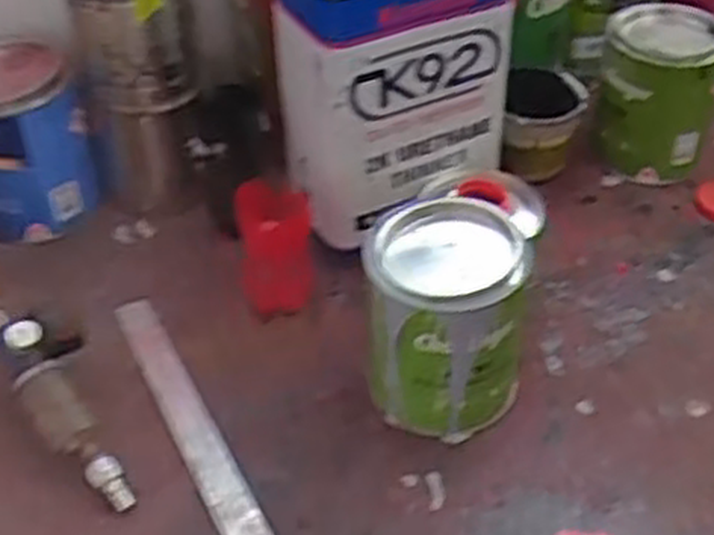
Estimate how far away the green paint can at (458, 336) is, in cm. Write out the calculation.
Opposite edges: (447, 197), (447, 443)
Real span: about 17.2 cm
Apparent span = 443 - 197 = 246 px
Focal length: about 1000 px
Distance from the camera = focal length * real span / apparent span = 1000 * 17.2 / 246 = 69.9 cm
